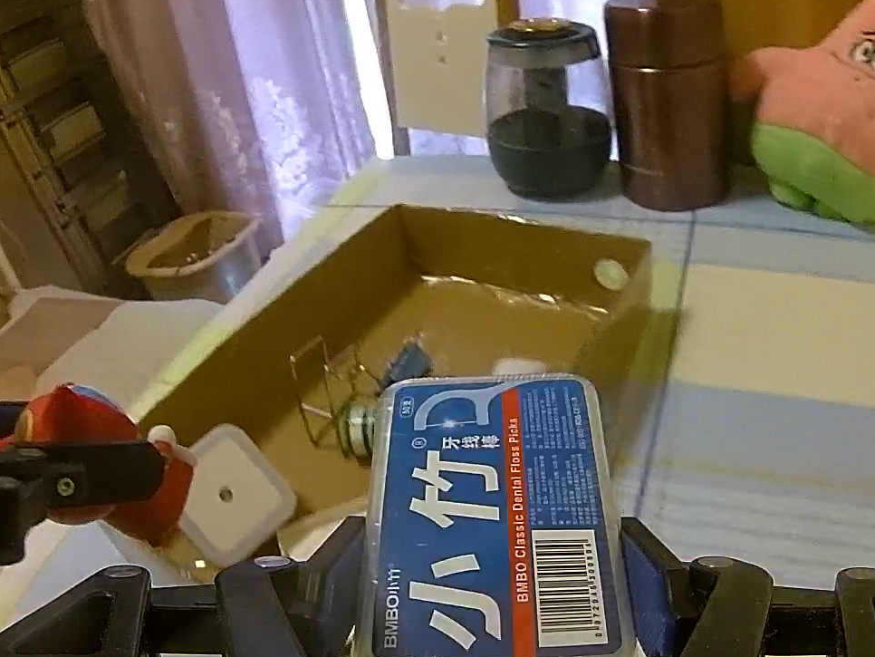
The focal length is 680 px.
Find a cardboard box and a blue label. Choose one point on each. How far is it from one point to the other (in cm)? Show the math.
Cardboard box: pixel (485, 287), depth ≈ 53.6 cm
Blue label: pixel (491, 541), depth ≈ 12.2 cm
Offset in the image plane ≈ 9.6 cm
Depth offset = 53.6 − 12.2 = 41.4 cm
Distance = √(offset in the image plane² + depth offset²) = √(9.6² + 41.4²) = 42.5 cm
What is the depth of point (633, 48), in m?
0.53
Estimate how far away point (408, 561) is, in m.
0.12
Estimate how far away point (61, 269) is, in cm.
177.3
